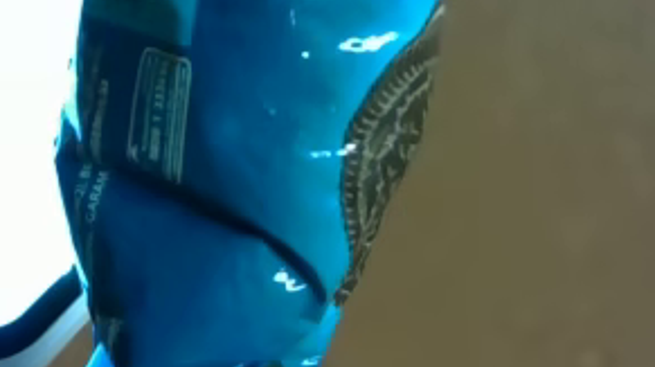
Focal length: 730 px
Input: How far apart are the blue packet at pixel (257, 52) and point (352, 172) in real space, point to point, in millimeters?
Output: Approx. 17 mm
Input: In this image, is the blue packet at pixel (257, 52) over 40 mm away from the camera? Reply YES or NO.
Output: YES
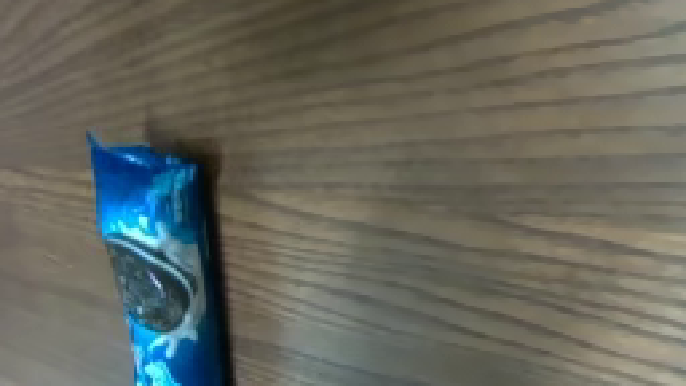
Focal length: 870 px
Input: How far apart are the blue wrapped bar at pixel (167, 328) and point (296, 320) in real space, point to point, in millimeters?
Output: Approx. 60 mm
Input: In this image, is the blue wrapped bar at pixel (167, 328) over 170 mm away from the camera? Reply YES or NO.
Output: YES
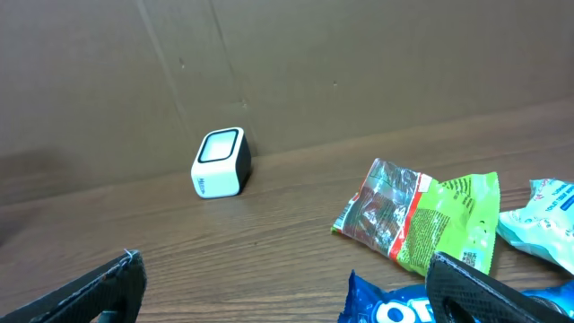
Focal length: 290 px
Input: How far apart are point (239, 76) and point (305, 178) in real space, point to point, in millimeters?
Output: Approx. 252 mm
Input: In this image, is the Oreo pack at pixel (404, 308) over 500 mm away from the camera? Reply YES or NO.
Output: NO
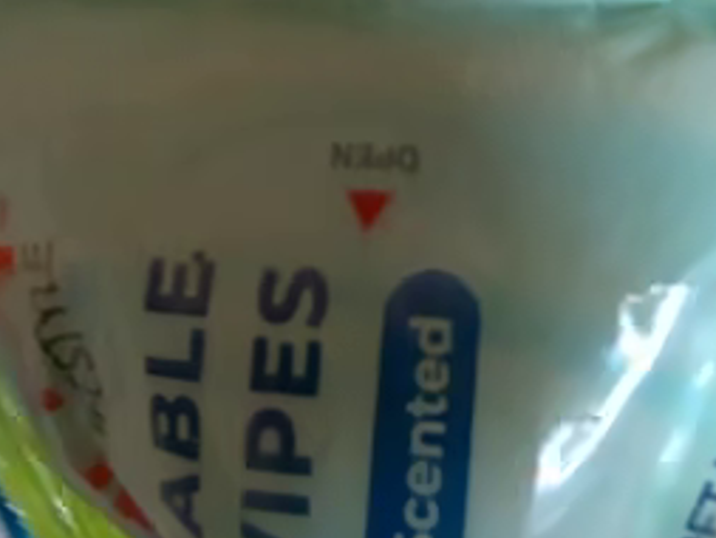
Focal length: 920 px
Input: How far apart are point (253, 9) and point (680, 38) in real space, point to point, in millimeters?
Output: Approx. 60 mm
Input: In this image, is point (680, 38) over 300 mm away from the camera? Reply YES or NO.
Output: NO
